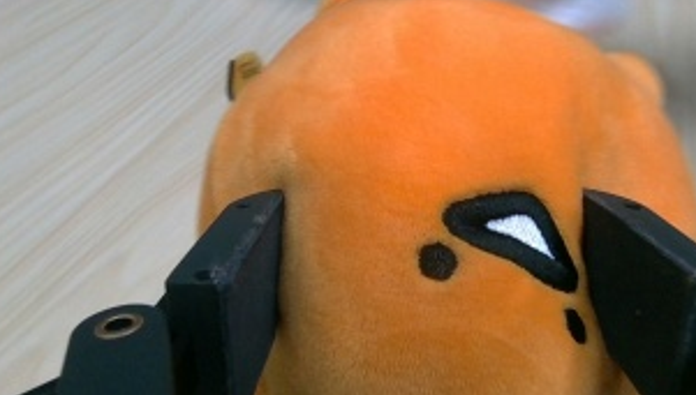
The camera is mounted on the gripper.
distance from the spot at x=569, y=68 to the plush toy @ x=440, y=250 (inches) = 2
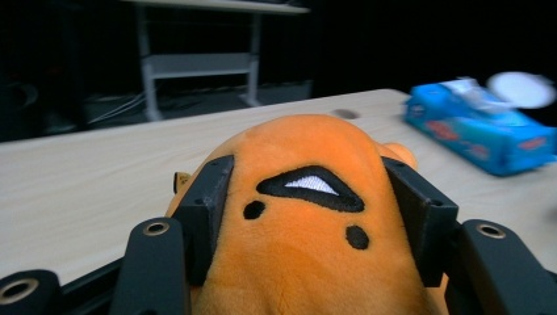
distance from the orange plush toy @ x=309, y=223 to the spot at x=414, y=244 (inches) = 1
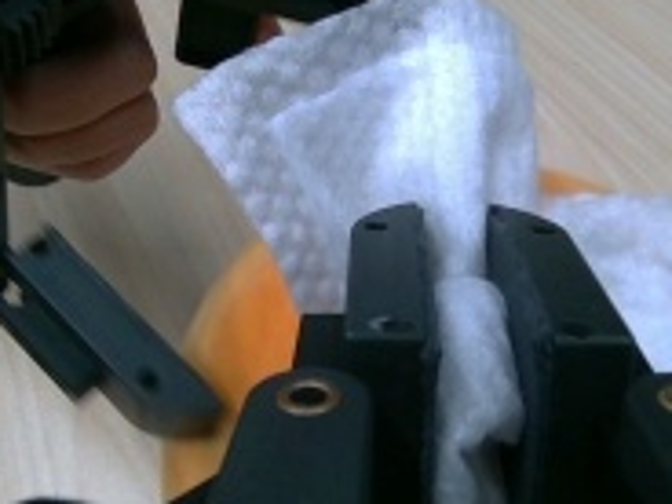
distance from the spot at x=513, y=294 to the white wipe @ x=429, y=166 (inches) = 1
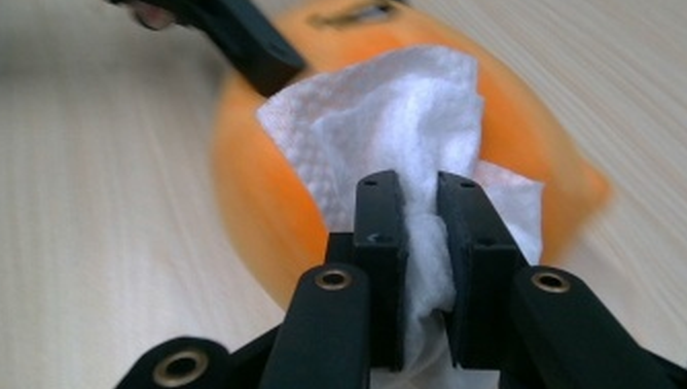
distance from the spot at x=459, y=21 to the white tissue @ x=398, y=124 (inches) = 9
